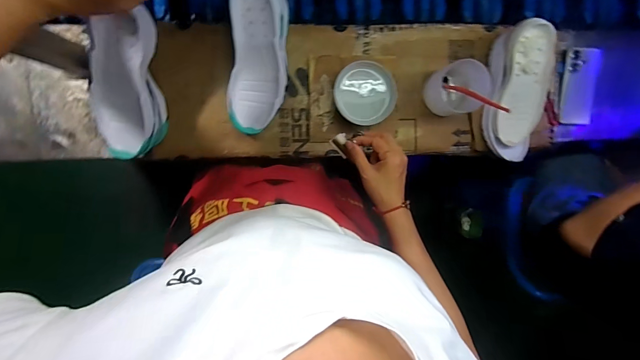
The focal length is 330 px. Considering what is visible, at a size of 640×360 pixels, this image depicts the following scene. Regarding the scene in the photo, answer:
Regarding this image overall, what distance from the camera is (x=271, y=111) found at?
22.32 inches

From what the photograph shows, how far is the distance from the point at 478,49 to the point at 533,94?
143mm

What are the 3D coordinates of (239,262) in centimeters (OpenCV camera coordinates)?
(-5.7, 5.8, 23.4)

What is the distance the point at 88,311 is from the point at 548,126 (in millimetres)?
836

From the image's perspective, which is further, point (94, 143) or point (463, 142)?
point (463, 142)

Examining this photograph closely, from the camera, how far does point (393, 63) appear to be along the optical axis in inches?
25.78

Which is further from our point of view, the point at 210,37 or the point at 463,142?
the point at 463,142

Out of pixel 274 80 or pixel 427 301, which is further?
pixel 274 80

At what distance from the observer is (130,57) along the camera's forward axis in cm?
49.0

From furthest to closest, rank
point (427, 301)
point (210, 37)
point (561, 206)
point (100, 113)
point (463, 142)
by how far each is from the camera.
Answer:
point (561, 206) > point (463, 142) > point (210, 37) > point (100, 113) > point (427, 301)

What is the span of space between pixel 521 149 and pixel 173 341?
27.47 inches

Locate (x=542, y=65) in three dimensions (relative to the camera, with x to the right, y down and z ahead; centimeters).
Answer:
(42.8, -22.0, 62.0)

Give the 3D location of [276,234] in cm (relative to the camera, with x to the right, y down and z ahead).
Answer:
(-3.4, 4.3, 26.5)

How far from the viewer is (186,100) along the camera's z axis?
623 millimetres

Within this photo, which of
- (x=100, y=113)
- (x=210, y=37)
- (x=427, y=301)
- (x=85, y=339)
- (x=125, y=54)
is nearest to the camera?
(x=85, y=339)

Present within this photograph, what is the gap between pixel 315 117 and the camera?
63.9 cm

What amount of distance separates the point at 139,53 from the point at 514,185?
3.339ft

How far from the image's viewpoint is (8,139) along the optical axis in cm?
62.0

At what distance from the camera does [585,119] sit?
0.71m

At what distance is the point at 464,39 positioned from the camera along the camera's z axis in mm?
668

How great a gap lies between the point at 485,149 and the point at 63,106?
822mm

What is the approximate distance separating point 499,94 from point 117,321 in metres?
0.70

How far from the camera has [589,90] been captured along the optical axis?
2.300 feet
